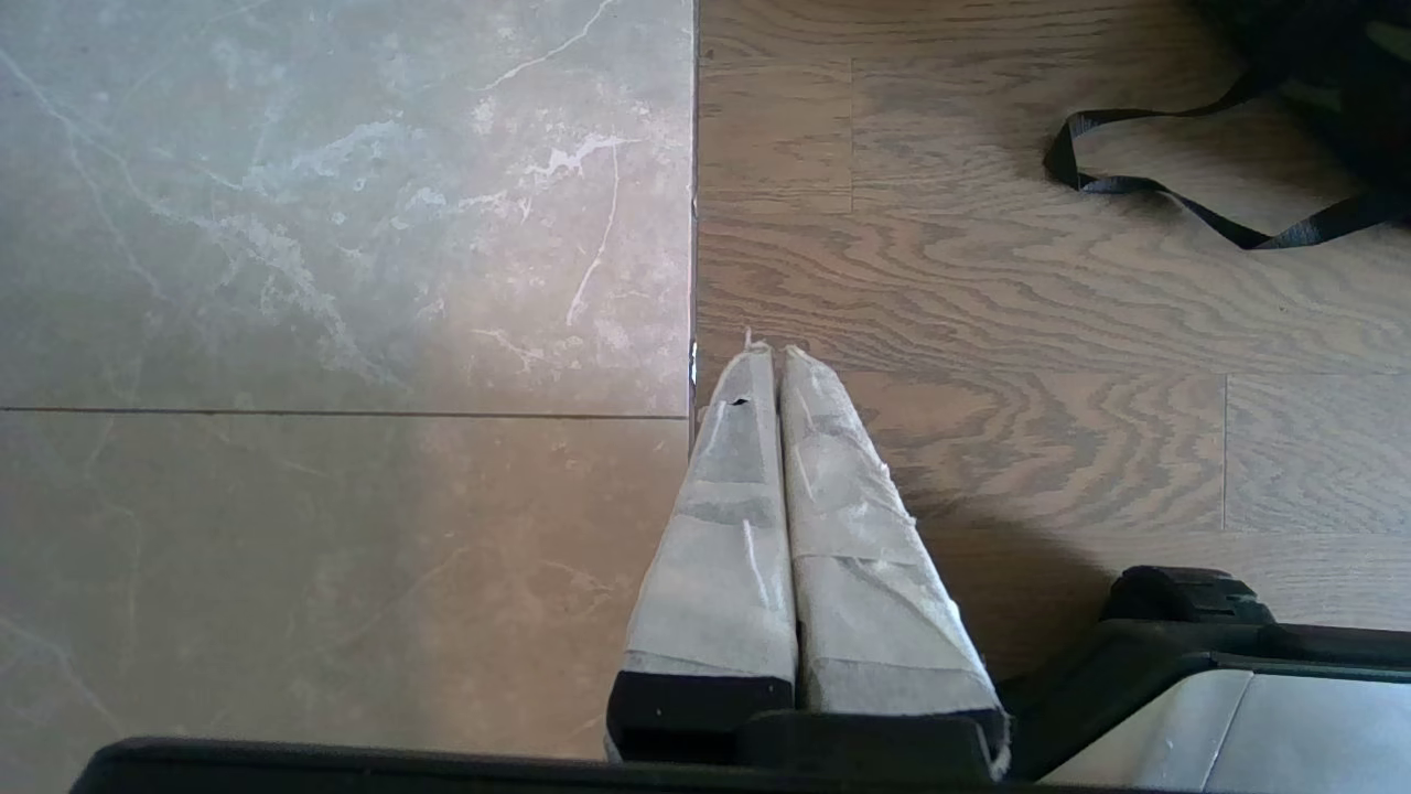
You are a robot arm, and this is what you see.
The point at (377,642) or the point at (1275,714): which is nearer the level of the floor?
the point at (377,642)

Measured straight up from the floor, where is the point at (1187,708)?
0.222 metres

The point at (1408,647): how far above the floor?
0.215 metres

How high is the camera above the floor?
0.575 metres

